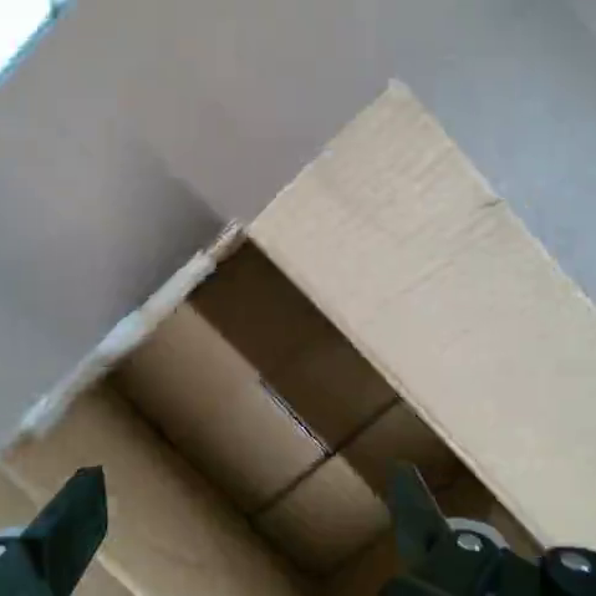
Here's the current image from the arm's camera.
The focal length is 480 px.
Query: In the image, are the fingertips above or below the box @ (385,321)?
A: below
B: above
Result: A
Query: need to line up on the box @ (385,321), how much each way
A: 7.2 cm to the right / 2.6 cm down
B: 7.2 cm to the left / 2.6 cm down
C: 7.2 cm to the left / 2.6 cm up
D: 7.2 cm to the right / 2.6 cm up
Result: D
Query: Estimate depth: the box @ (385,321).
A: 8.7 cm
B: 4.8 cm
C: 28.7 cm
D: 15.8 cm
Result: C
